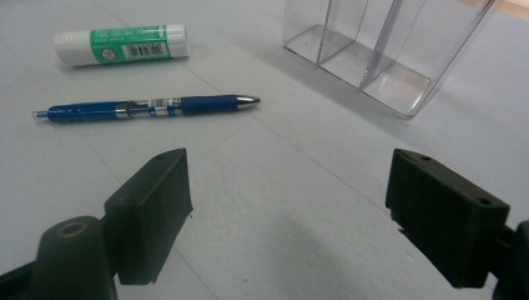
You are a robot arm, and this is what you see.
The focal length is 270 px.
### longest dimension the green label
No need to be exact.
57 millimetres

